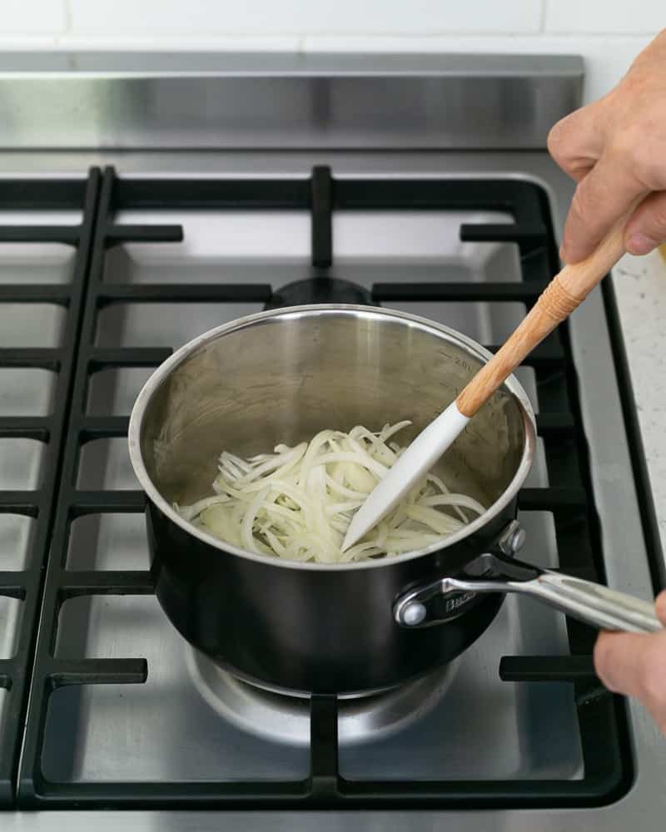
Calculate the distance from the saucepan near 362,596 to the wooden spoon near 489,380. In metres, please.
about 0.131 m
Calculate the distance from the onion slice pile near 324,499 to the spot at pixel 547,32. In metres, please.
about 0.387 m
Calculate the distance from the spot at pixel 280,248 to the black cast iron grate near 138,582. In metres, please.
about 0.324 m
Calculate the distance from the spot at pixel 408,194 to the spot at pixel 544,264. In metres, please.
about 0.105 m
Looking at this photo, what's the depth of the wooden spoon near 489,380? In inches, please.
about 33.9 in
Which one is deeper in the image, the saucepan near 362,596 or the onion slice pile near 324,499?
the onion slice pile
